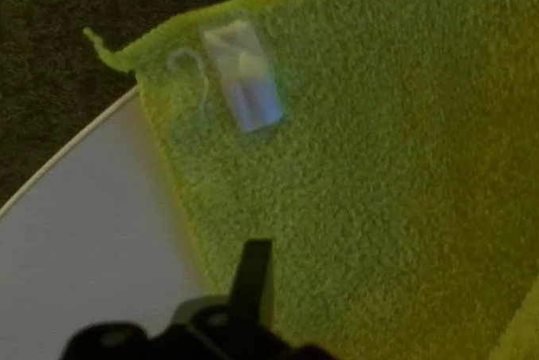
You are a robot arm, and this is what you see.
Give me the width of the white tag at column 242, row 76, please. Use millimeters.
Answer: About 19 millimetres across.
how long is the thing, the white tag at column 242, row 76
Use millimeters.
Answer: Estimated 38 millimetres.
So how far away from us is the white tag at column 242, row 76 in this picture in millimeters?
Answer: That's 208 millimetres.
